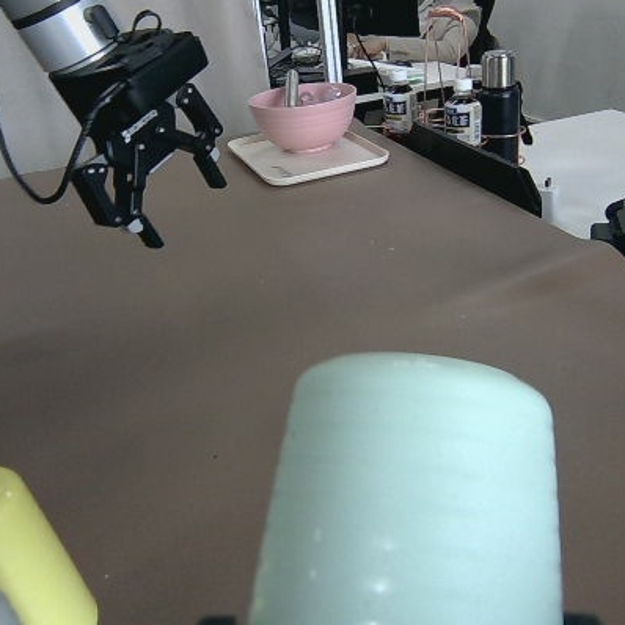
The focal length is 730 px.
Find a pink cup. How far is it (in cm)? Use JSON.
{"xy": [305, 129], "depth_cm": 126.5}
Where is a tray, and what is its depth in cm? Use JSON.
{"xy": [280, 168], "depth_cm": 122.7}
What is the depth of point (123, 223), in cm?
57.4
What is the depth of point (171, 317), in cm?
78.3
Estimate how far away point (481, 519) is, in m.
0.12
